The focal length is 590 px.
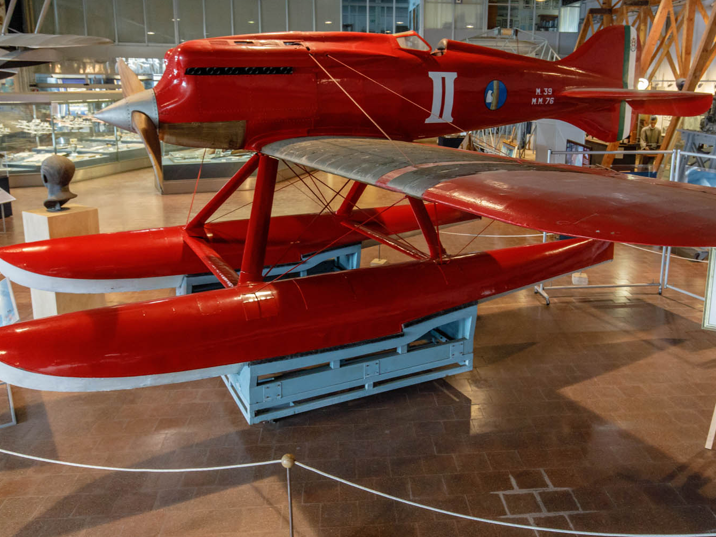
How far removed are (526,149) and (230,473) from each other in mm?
13773

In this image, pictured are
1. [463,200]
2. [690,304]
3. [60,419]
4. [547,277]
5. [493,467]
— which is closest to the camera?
[463,200]

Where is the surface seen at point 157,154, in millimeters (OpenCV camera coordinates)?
(-1722, -989, 5223)

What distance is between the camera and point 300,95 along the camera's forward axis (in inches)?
210

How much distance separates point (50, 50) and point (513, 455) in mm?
16896

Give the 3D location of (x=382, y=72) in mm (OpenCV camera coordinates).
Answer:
(241, -1890, 5672)

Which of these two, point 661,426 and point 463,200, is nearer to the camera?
point 463,200

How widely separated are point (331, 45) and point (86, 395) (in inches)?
149

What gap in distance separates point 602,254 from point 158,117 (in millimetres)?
4766

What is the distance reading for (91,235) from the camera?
6.41m

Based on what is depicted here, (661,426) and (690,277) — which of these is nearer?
(661,426)

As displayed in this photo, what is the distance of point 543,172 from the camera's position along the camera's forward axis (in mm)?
3528

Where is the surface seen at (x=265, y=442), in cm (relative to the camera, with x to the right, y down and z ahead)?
(-67, 128, 446)

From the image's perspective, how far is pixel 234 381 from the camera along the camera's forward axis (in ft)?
15.8

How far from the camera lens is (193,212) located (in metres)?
11.6

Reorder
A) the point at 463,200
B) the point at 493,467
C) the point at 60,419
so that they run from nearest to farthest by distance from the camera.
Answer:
1. the point at 463,200
2. the point at 493,467
3. the point at 60,419

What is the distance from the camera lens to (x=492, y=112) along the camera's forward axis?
640cm

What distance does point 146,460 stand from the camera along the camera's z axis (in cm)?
426

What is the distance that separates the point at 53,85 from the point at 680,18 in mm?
23046

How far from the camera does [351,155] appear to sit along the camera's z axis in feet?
14.2

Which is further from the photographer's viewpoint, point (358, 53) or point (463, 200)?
point (358, 53)

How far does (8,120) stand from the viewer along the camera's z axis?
14529mm

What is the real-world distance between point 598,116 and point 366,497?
5.76 meters
